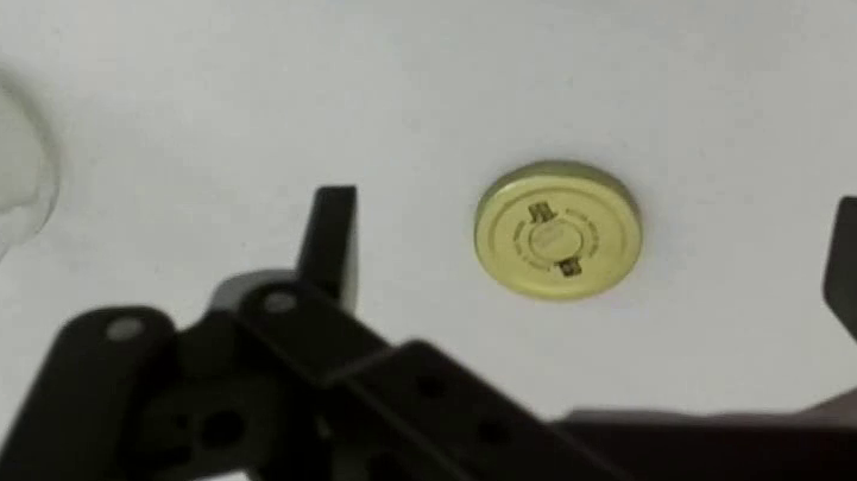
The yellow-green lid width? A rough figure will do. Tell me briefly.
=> Best guess: 7cm.
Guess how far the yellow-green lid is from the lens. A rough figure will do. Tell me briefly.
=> Approximately 35cm.
